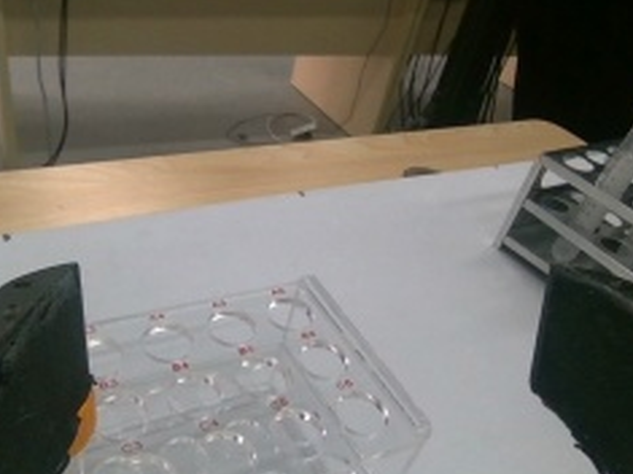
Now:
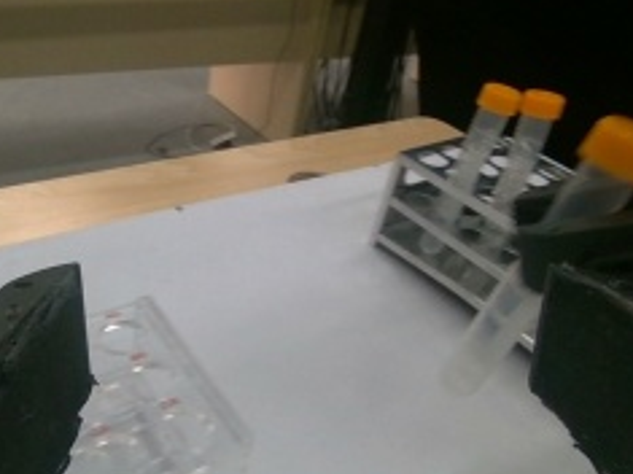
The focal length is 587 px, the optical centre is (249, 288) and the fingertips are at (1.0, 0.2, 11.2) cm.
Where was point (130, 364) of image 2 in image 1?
[300, 342]
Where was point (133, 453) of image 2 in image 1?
[311, 430]
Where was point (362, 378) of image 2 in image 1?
[494, 380]
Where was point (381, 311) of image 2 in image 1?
[511, 313]
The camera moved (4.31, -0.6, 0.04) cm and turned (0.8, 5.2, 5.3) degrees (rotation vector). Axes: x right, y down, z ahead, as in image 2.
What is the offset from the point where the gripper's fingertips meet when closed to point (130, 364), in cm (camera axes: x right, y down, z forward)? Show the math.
Same point in image 1: (300, 342)
Lens distortion: small
Without the rotation = (300, 342) rotated by (-0.8, -5.2, -5.3) degrees = (252, 348)
Parallax in x = 252 - 130 = 122 px
Pixels from centre = 252 - 249 = 3 px
Depth = (focal length * move right - pixels from centre * move ahead) / parallax = (587 * 4.31 - 3 * 0.04) / 122 = (2529.97 - 0.12) / 122 = 2529.85 / 122 = 20.7 cm
Right of the camera = (x - centre x) * depth / focal length = (130 - 249) * 20.7 / 587 = -4.2 cm
Down from the camera = (y - centre y) * depth / focal length = (364 - 288) * 20.7 / 587 = 2.7 cm
Offset = (right, down, depth) - fingertips = (-4.2, 2.7, 20.7) - (1.0, 0.2, 11.2) = (-5.2, 2.5, 9.5) cm
Between the fingers? no
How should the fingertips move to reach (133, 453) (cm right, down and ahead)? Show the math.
Same point in image 1: (311, 430)
Lens distortion: small
Without the rotation = (311, 430) rotated by (-0.8, -5.2, -5.3) degrees = (271, 434)
Parallax in x = 271 - 133 = 138 px
Pixels from centre = 271 - 249 = 22 px
Depth = (focal length * move right - pixels from centre * move ahead) / parallax = (587 * 4.31 - 22 * 0.04) / 138 = (2529.97 - 0.88) / 138 = 2529.09 / 138 = 18.3 cm
Right of the camera = (x - centre x) * depth / focal length = (133 - 249) * 18.3 / 587 = -3.6 cm
Down from the camera = (y - centre y) * depth / focal length = (453 - 288) * 18.3 / 587 = 5.1 cm
Offset = (right, down, depth) - fingertips = (-3.6, 5.1, 18.3) - (1.0, 0.2, 11.2) = (-4.6, 4.9, 7.1) cm
Between the fingers? no
